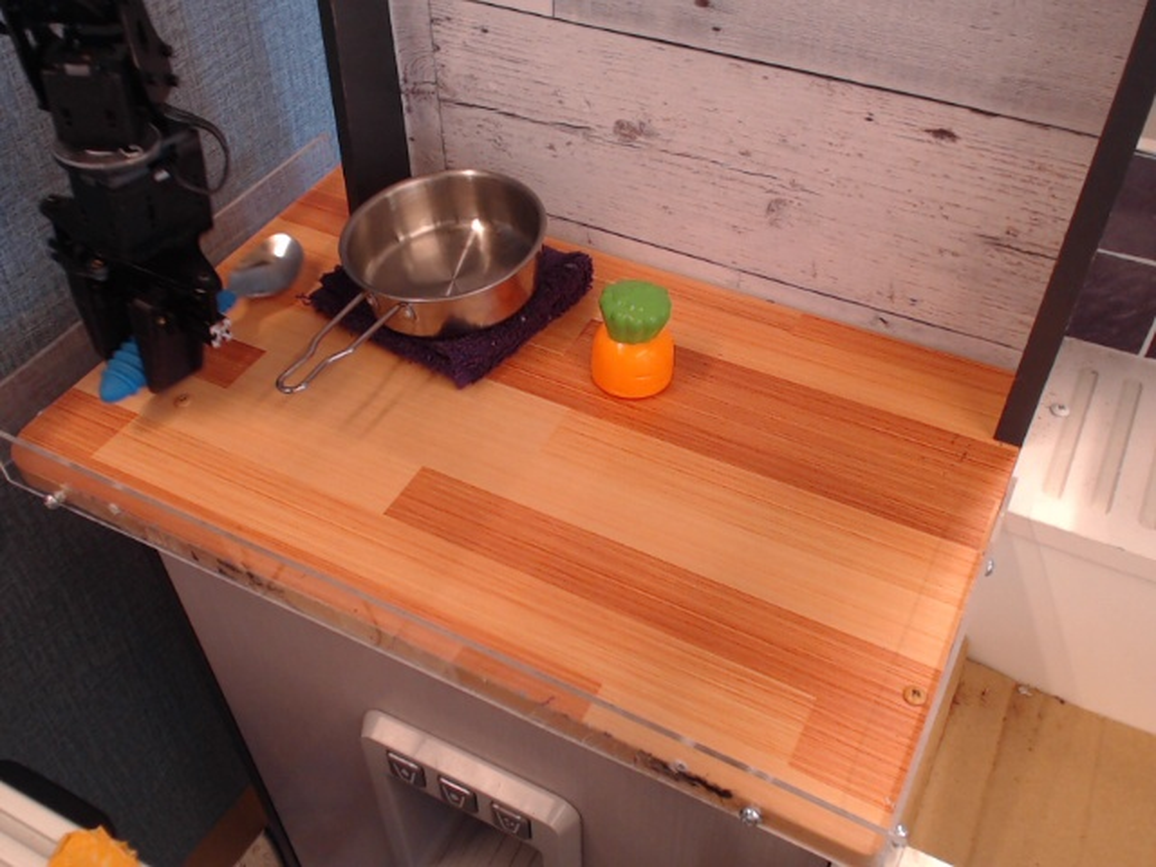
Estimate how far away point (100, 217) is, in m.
0.44
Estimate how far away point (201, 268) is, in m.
0.45
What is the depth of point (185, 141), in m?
0.45
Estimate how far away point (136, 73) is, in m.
0.42
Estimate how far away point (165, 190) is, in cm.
44.7
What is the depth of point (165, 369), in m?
0.47
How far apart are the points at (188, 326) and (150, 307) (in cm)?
1.6
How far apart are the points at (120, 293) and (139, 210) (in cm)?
5.1
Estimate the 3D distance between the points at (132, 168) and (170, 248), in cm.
4.4
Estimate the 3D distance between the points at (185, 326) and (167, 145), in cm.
7.3
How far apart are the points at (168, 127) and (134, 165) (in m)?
0.03
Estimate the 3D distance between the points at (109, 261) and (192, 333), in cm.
4.3
